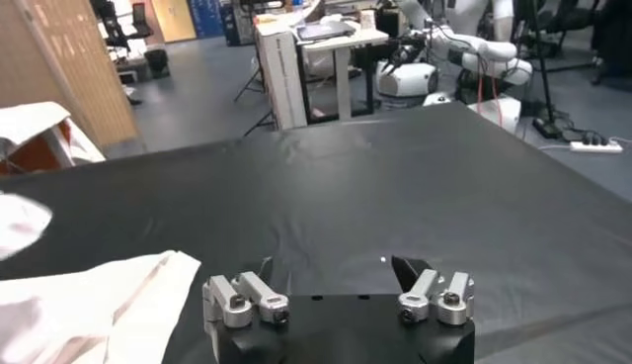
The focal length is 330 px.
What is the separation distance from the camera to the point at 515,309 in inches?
11.99

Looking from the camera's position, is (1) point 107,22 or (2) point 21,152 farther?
(1) point 107,22

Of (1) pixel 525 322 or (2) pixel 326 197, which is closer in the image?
(1) pixel 525 322

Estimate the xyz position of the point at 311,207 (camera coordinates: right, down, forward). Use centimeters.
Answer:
(-0.9, 2.9, 46.8)

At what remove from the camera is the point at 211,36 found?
22.177 feet

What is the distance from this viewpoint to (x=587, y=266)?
333 mm

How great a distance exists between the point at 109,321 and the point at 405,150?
479 millimetres

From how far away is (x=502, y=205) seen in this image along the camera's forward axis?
426 mm

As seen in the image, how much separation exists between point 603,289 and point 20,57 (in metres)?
2.583

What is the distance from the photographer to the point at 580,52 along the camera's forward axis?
3.306m

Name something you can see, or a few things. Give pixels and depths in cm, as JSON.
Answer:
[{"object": "shirt", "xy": [110, 292], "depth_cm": 34.9}]

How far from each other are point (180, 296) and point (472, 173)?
1.418 ft

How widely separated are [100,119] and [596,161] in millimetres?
3158

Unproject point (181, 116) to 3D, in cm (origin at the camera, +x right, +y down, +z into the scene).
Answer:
(-138.1, -71.4, 326.8)

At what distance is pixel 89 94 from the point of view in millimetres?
2150

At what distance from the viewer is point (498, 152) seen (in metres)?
0.530

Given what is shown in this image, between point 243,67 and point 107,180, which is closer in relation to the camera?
point 107,180

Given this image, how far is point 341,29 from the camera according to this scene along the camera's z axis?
1.501 meters
